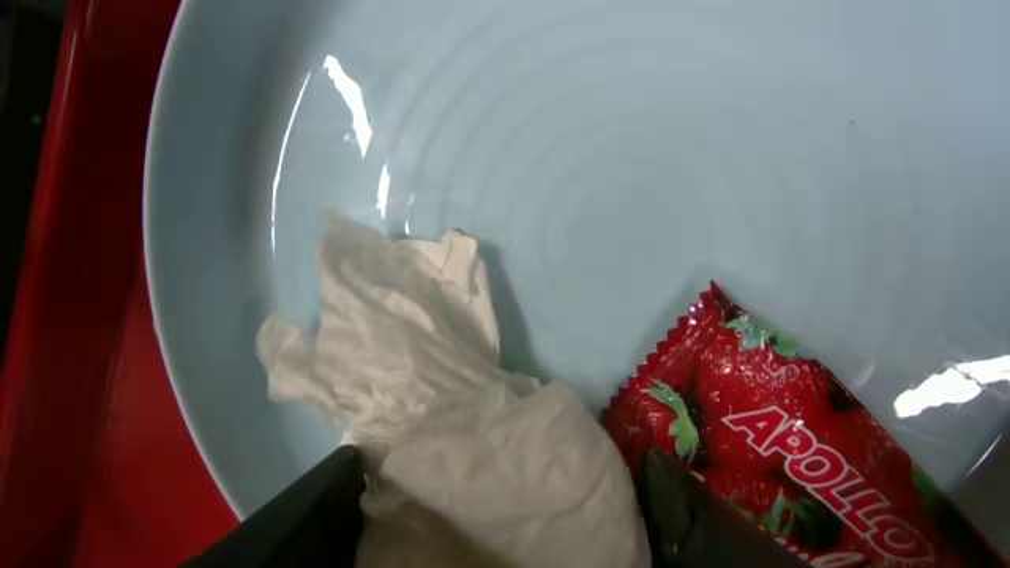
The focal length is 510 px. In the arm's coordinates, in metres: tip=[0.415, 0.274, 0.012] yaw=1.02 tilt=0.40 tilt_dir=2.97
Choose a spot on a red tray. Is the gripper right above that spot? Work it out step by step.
Red tray: at (111, 497)
Spot straight below the gripper: (498, 471)
Gap right in the picture ≈ -0.110 m
Gap up in the picture ≈ -0.025 m
Picture right, in the arm's axes = (cos(yaw), sin(yaw)) = (cos(1.02), sin(1.02)) = (0.523, 0.852)
Picture up, in the arm's axes = (-sin(yaw), cos(yaw)) = (-0.852, 0.523)
Move = gap right · picture right + gap up · picture up = -0.110 · (0.523, 0.852) + (-0.025) · (-0.852, 0.523) = (-0.036, -0.107) m
Goal = tip + move = (0.415, 0.274) + (-0.036, -0.107) = (0.379, 0.167) m
Length of the move = √((-0.036)² + (-0.107)²) = 0.113 m
Lined up (within 0.02 m)? 0.113 ≥ 0.02, so no
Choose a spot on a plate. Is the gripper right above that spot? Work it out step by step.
Plate: at (665, 144)
Spot straight below the gripper: (498, 471)
Gap right in the picture ≈ 0.031 m
Gap up in the picture ≈ 0.062 m
Picture right, in the arm's axes = (cos(yaw), sin(yaw)) = (cos(1.02), sin(1.02)) = (0.523, 0.852)
Picture up, in the arm's axes = (-sin(yaw), cos(yaw)) = (-0.852, 0.523)
Move = gap right · picture right + gap up · picture up = 0.031 · (0.523, 0.852) + 0.062 · (-0.852, 0.523) = (-0.037, 0.059) m
Goal = tip + move = (0.415, 0.274) + (-0.037, 0.059) = (0.378, 0.333) m
Length of the move = √((-0.037)² + 0.059²) = 0.070 m
Lined up (within 0.02 m)? 0.070 ≥ 0.02, so no
